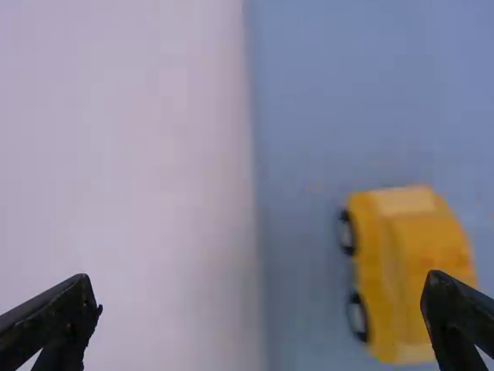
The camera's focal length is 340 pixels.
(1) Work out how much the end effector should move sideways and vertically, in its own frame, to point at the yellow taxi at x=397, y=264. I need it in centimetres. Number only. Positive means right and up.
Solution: 6.9, -4.2
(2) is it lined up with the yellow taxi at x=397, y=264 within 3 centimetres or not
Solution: No.
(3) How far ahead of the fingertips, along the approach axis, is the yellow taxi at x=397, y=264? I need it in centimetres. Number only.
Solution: 5.9
